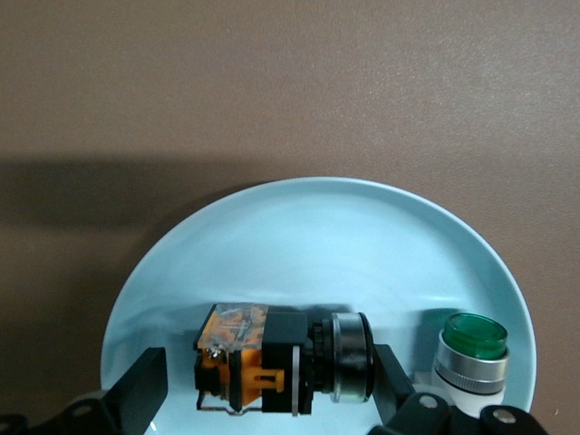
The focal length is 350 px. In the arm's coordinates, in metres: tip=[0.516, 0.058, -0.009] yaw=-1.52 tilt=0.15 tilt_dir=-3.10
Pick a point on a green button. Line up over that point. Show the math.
Green button: pixel (470, 357)
Spot straight below the gripper: (271, 353)
Offset right in the image ≈ 0.082 m
Offset up in the image ≈ 0.012 m
Image right, in the arm's axes = (cos(yaw), sin(yaw)) = (cos(-1.52), sin(-1.52)) = (0.051, -0.999)
Image up, in the arm's axes = (-sin(yaw), cos(yaw)) = (0.999, 0.051)
Move = offset right × image right + offset up × image up = 0.082 × (0.051, -0.999) + 0.012 × (0.999, 0.051) = (0.016, -0.081) m
Target = tip + move = (0.516, 0.058) + (0.016, -0.081) = (0.532, -0.023) m
Distance to move = √(0.016² + (-0.081)²) = 0.083 m
Already lined up (within 0.02 m)? 0.083 ≥ 0.02, so no
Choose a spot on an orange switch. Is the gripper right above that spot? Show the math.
Orange switch: pixel (280, 362)
Spot straight below the gripper: (271, 353)
Offset right in the image ≈ 0.007 m
Offset up in the image ≈ 0.019 m (measured parallel to the ground, though from here the point appears below the landing spot)
Image right, in the arm's axes = (cos(yaw), sin(yaw)) = (cos(-1.52), sin(-1.52)) = (0.051, -0.999)
Image up, in the arm's axes = (-sin(yaw), cos(yaw)) = (0.999, 0.051)
Move = offset right × image right + offset up × image up = 0.007 × (0.051, -0.999) + 0.019 × (0.999, 0.051) = (0.019, -0.006) m
Target = tip + move = (0.516, 0.058) + (0.019, -0.006) = (0.535, 0.052) m
Distance to move = √(0.019² + (-0.006)²) = 0.01992 m
Lined up (within 0.02 m)? 0.01992 < 0.02, so yes
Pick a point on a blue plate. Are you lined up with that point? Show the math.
Blue plate: pixel (299, 227)
Spot straight below the gripper: (271, 353)
Offset right in the image ≈ 0.015 m
Offset up in the image ≈ 0.061 m
Image right, in the arm's axes = (cos(yaw), sin(yaw)) = (cos(-1.52), sin(-1.52)) = (0.051, -0.999)
Image up, in the arm's axes = (-sin(yaw), cos(yaw)) = (0.999, 0.051)
Move = offset right × image right + offset up × image up = 0.015 × (0.051, -0.999) + 0.061 × (0.999, 0.051) = (0.062, -0.012) m
Target = tip + move = (0.516, 0.058) + (0.062, -0.012) = (0.578, 0.046) m
Distance to move = √(0.062² + (-0.012)²) = 0.063 m
Lined up (within 0.02 m)? 0.063 ≥ 0.02, so no
